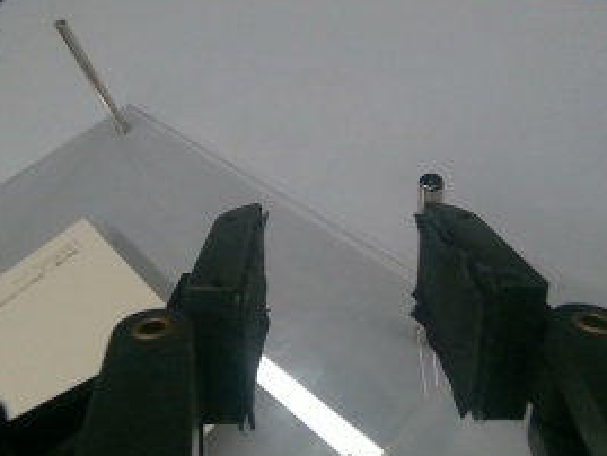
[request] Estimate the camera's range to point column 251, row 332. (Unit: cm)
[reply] Close to 8.0 cm.
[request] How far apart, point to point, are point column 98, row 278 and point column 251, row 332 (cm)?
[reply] The distance is about 17.9 cm.
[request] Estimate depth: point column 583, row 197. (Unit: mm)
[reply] Maybe 175 mm.
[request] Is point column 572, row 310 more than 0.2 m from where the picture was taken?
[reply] no
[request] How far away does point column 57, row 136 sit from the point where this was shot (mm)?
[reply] Depth: 313 mm.
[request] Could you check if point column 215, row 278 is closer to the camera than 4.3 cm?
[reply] no
